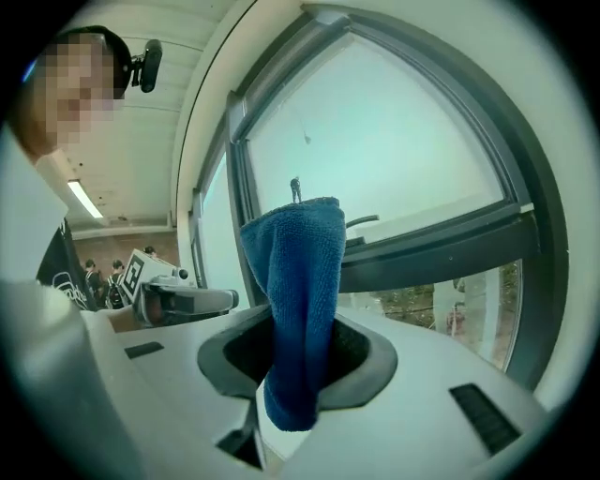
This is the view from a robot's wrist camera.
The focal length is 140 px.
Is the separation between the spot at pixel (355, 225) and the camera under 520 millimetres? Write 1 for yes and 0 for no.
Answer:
1
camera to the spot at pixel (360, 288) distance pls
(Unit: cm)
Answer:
Around 34 centimetres.
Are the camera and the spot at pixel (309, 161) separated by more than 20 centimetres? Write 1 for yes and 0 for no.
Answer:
1
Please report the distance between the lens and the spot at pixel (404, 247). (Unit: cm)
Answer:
Around 26 centimetres.
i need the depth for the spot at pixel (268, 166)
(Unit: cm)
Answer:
Around 62 centimetres.
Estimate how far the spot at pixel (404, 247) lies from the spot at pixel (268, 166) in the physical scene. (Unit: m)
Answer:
Around 0.63 metres.
